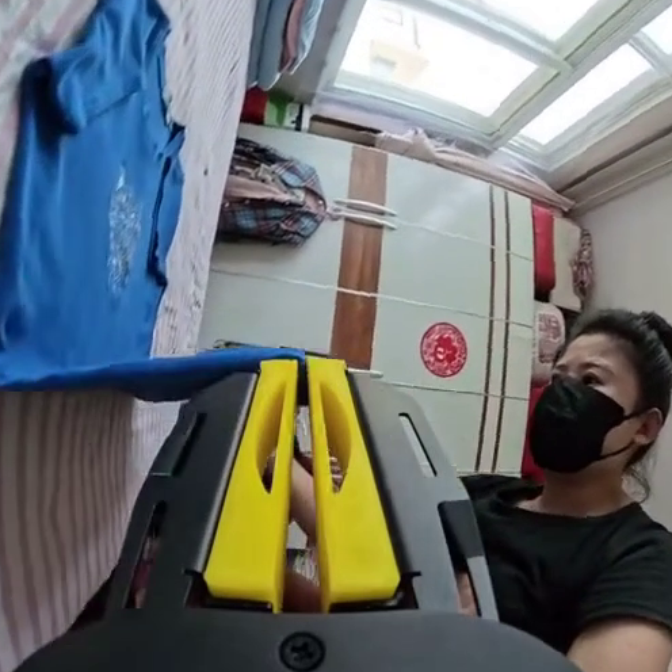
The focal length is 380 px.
Depth estimate for pixel (569, 305), please.
[A] 1.28 meters
[B] 2.72 meters

[B] 2.72 meters

What's the depth to pixel (332, 54)?
[A] 0.41 meters
[B] 0.89 meters
[C] 1.91 meters
[D] 4.11 meters

[C] 1.91 meters

Please compare pixel (163, 167) and pixel (571, 175) and say which is nearer to the camera.
[A] pixel (163, 167)
[B] pixel (571, 175)

[A] pixel (163, 167)

So how far away from us is pixel (413, 361) in this picture?
[A] 4.61 meters
[B] 2.21 meters

[B] 2.21 meters

At what distance from the camera does pixel (83, 301) appear?
[A] 0.64 meters
[B] 0.32 meters

[B] 0.32 meters

Give me the range from the camera to pixel (229, 552).
[A] 0.06 meters
[B] 0.10 meters

[A] 0.06 meters

